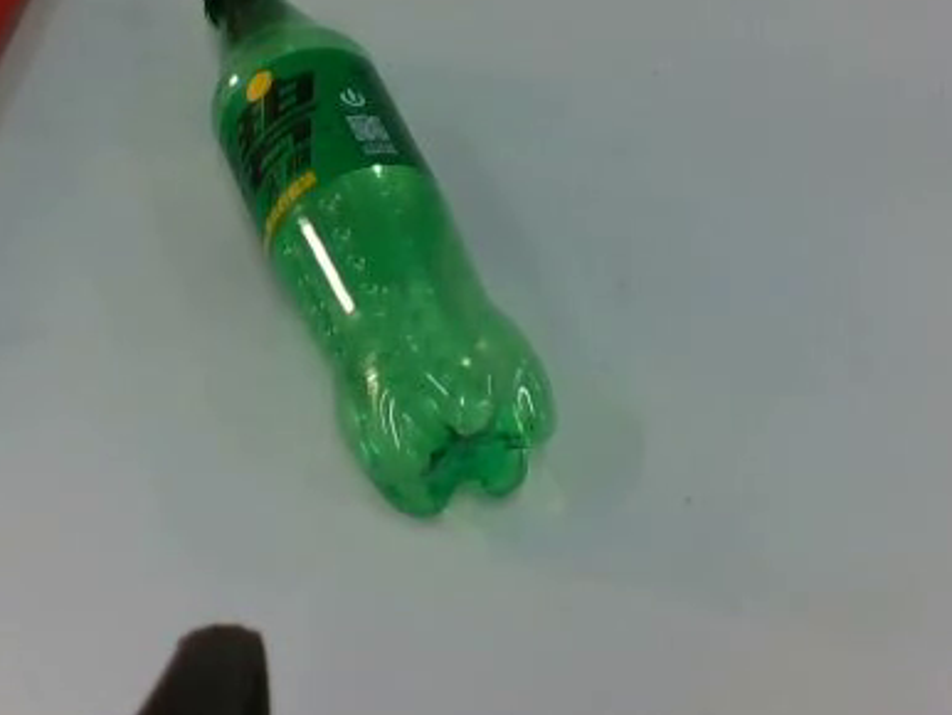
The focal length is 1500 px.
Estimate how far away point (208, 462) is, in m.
0.469
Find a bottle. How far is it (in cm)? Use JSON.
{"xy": [442, 385], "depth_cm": 43.8}
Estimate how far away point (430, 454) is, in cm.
43.7
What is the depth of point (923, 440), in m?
0.473
